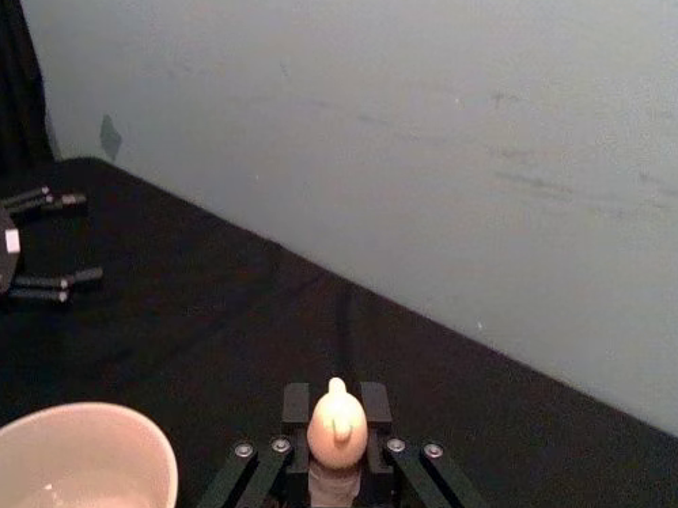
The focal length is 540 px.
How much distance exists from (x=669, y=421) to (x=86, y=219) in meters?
0.649

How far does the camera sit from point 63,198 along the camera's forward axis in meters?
0.406

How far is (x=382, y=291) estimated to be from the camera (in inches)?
21.87

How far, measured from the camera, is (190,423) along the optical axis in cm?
40.3

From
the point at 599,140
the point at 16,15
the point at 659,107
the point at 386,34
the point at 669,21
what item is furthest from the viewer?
the point at 16,15

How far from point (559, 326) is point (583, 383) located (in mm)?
53

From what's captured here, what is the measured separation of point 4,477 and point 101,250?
341 mm

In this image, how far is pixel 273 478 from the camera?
0.125 meters

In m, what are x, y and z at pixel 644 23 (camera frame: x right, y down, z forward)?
(0.181, -0.137, 0.319)

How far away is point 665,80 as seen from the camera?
1.067 ft

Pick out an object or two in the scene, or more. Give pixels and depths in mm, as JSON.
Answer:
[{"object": "cup", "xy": [27, 488], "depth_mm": 316}, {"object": "bear-head knob", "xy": [339, 416], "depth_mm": 140}]

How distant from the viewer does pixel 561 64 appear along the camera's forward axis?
0.357 meters

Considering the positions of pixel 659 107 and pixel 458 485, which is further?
pixel 659 107

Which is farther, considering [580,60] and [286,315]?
[286,315]

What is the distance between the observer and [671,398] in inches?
16.07

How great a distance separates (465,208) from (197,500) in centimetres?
29.9

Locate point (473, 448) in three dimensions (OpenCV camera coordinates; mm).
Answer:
(96, 140, 396)

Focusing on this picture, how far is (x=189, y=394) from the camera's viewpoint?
42.8 cm
